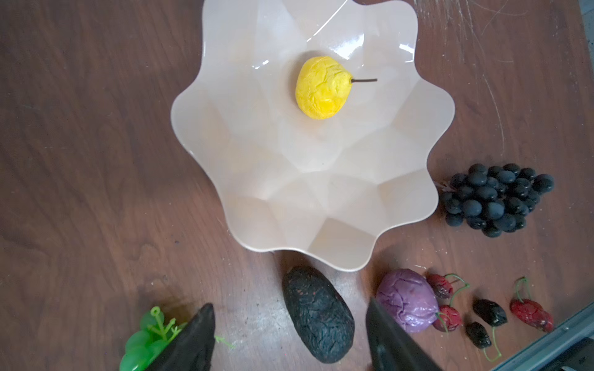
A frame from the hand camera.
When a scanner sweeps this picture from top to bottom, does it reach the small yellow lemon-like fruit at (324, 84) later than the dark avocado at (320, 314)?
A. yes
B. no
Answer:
B. no
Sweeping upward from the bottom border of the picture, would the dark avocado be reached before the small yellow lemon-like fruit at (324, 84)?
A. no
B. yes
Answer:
B. yes
